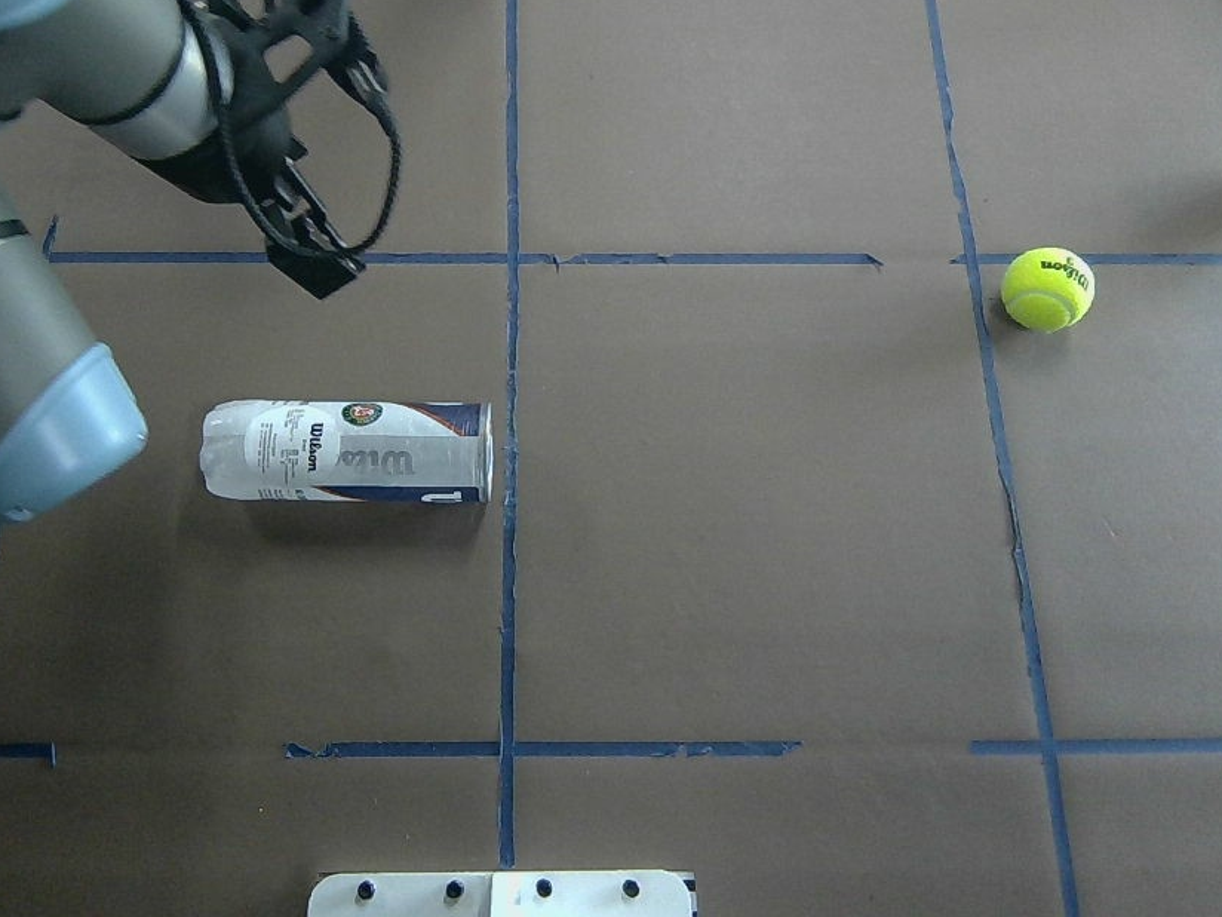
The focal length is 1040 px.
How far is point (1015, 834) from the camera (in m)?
0.738
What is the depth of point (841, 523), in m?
0.818
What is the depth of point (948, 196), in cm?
92.8
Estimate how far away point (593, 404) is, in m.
0.852
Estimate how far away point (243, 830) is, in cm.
73.6
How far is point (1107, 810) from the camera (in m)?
0.743
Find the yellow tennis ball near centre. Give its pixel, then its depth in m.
(1049, 288), 0.824 m
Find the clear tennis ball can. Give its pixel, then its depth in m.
(252, 448), 0.762 m
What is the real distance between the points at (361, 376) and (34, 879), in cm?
42.7
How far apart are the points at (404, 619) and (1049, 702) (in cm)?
48.5
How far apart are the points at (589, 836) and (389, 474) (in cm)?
29.7
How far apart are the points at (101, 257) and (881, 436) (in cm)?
67.5
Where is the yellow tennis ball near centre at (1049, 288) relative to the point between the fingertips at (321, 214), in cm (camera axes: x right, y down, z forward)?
54.7, 3.4, 15.1
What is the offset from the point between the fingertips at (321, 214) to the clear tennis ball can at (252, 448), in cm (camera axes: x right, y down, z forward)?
-6.8, 15.8, 8.9
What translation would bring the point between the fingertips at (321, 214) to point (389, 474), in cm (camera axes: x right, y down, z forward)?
2.9, 17.8, 10.9
